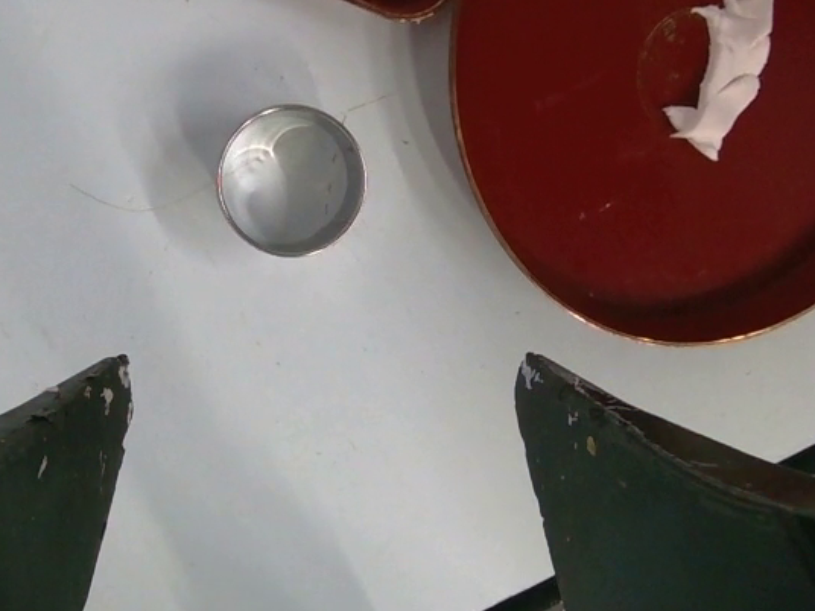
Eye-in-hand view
How far into the scene is the round red plate seen at (x=688, y=248), counting from the camera? Give it in inches. Roughly is fine.
=> 15 in
Compute the distance from the fingertips to the ragged white dough strip seen at (x=738, y=23). Give it in inches. Roughly is fine.
=> 14 in
Do I correct left or right to get aligned with the round red plate seen at (x=688, y=248)?
=> Right
